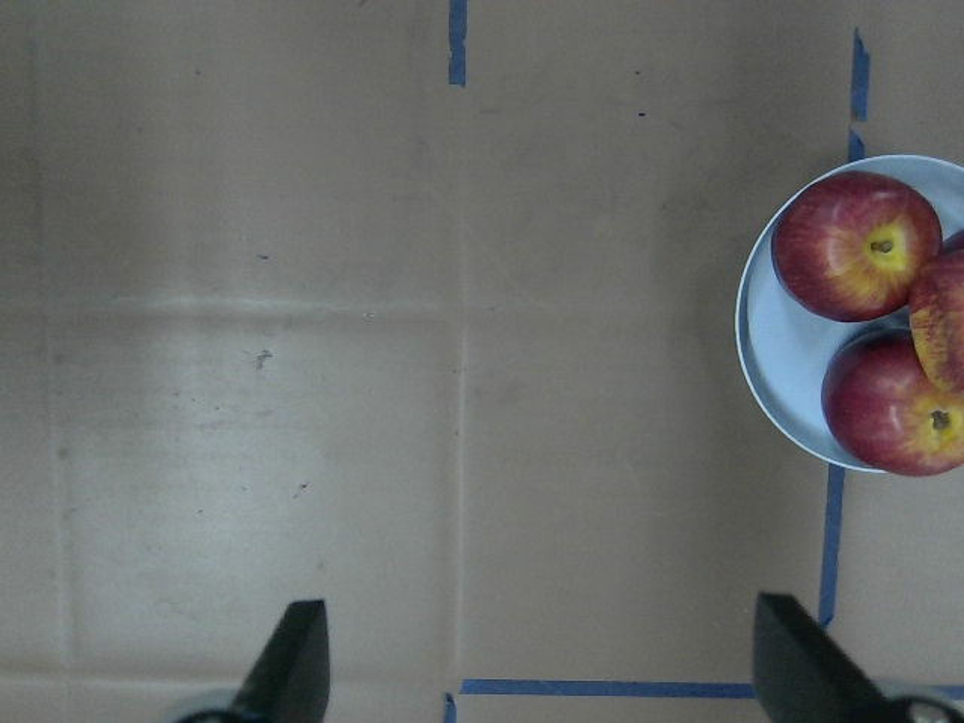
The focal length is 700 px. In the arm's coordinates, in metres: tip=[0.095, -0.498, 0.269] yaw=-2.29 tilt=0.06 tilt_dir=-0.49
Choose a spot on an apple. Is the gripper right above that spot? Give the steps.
Apple: at (859, 232)
Going straight down, the gripper lands at: (512, 440)
Offset right in the image ≈ 0.171 m
Offset up in the image ≈ 0.113 m
Image right, in the arm's axes = (cos(yaw), sin(yaw)) = (cos(-2.29), sin(-2.29)) = (-0.659, -0.752)
Image up, in the arm's axes = (-sin(yaw), cos(yaw)) = (0.752, -0.659)
Move = offset right × image right + offset up × image up = 0.171 × (-0.659, -0.752) + 0.113 × (0.752, -0.659) = (-0.028, -0.203) m
New position = tip + move = (0.095, -0.498) + (-0.028, -0.203) = (0.067, -0.701) m
Distance to move = √((-0.028)² + (-0.203)²) = 0.205 m
Lined up (within 0.02 m)? 0.205 ≥ 0.02, so no
